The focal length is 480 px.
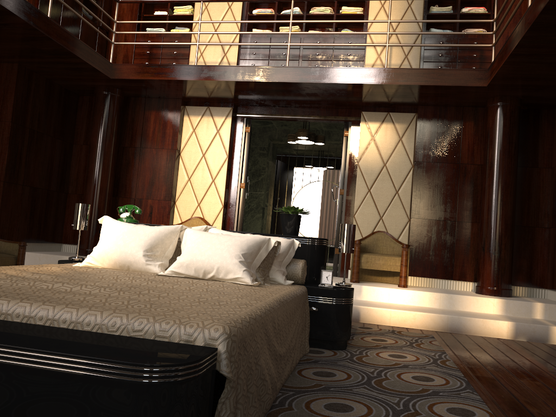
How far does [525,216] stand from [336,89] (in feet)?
7.56

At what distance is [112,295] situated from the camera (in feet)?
5.43

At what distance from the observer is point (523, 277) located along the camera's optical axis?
4847 mm

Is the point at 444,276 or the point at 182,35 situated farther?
the point at 182,35

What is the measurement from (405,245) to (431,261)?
1.76ft

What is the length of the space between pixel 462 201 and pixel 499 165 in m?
0.56

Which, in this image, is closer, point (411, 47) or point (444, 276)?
point (444, 276)

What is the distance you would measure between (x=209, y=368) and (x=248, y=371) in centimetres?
28

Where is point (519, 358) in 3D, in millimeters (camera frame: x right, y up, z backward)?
(1552, -964, -3090)

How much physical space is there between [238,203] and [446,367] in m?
3.50

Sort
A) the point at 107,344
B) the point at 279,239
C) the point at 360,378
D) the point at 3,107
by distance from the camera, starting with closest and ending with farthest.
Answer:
the point at 107,344
the point at 360,378
the point at 279,239
the point at 3,107

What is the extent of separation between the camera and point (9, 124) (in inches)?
192

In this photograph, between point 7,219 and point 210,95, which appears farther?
point 210,95

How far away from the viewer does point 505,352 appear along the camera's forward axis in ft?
10.7

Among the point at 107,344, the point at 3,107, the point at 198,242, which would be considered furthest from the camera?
the point at 3,107

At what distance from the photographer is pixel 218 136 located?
567 centimetres

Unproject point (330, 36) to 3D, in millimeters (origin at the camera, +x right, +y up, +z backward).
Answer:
(609, 1997, -5596)

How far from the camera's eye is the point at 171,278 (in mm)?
2260

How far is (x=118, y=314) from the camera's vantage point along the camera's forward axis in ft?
4.37

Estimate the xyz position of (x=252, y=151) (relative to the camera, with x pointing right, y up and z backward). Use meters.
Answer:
(-0.38, 0.85, -7.24)

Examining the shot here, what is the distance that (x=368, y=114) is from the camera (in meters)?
5.36

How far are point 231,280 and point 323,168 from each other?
508 centimetres

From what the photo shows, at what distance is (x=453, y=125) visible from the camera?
5.10 metres
